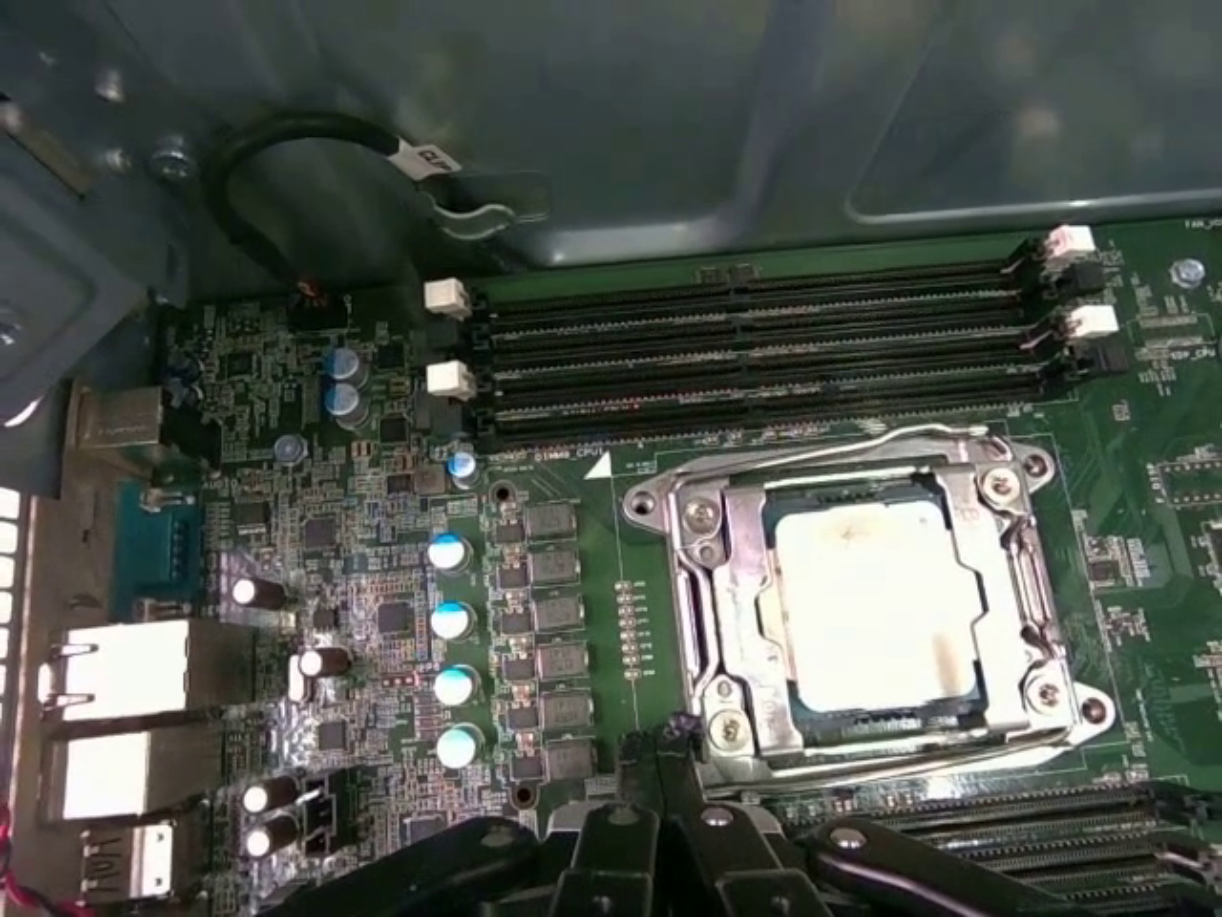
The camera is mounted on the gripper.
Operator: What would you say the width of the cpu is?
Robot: ~0.049 m.
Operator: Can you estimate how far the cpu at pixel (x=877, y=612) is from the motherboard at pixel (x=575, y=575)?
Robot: ~0.067 m.
